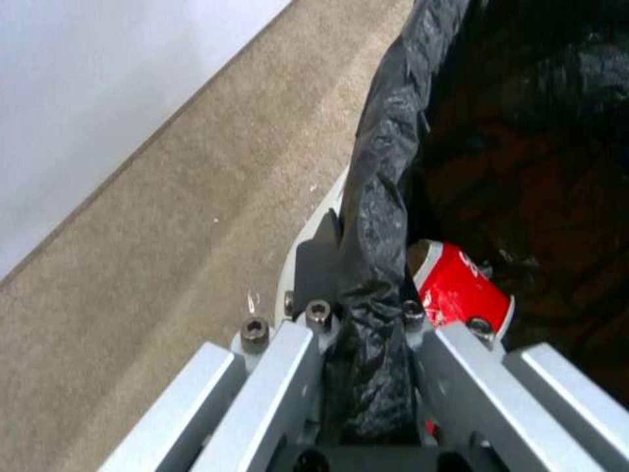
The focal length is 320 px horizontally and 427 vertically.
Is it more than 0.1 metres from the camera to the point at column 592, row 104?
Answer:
Yes.
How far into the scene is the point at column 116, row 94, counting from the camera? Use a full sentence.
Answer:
The point at column 116, row 94 is at a depth of 0.345 metres.
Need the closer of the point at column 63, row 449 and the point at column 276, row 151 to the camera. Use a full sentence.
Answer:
Of the two, the point at column 63, row 449 and the point at column 276, row 151, the one nearest the camera is the point at column 63, row 449.
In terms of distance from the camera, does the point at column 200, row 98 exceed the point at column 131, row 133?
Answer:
Yes.
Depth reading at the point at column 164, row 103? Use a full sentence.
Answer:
From the lens, the point at column 164, row 103 is about 0.422 metres away.
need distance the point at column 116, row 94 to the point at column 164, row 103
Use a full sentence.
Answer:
The point at column 164, row 103 lies at a distance from the point at column 116, row 94 of about 0.080 metres.
